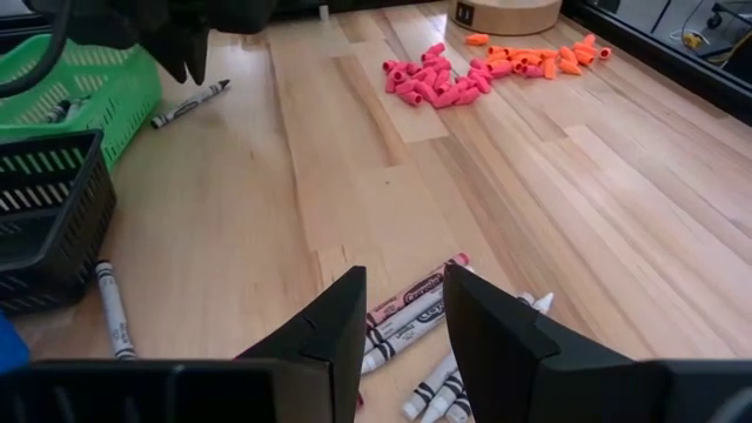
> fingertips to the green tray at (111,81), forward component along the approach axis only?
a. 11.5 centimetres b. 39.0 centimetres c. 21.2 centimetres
c. 21.2 centimetres
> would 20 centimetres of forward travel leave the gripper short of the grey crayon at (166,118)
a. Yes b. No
a. Yes
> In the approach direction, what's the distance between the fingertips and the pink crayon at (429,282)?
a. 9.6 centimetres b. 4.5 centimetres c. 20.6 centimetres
a. 9.6 centimetres
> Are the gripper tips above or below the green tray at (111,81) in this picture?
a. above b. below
b. below
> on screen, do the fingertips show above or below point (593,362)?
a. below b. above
b. above
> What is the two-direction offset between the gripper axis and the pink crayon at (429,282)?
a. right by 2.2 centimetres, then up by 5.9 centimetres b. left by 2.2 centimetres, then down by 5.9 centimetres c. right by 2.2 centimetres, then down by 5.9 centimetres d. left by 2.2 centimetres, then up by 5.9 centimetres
c. right by 2.2 centimetres, then down by 5.9 centimetres
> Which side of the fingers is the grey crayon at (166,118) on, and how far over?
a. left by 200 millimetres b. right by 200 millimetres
a. left by 200 millimetres
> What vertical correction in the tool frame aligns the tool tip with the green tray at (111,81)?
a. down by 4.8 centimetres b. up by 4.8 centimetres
b. up by 4.8 centimetres
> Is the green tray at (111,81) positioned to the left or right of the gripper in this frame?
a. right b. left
b. left
